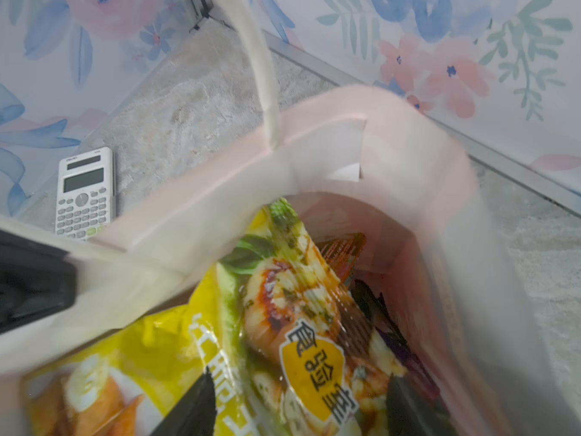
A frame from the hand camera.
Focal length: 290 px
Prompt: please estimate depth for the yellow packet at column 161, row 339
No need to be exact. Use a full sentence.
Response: In this image, the depth of the yellow packet at column 161, row 339 is roughly 0.12 metres.

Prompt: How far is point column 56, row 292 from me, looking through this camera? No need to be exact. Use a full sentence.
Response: The camera is separated from point column 56, row 292 by 0.09 metres.

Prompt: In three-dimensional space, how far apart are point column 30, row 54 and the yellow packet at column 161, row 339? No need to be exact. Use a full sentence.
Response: In the real scene, point column 30, row 54 and the yellow packet at column 161, row 339 are separated by 0.49 metres, point to point.

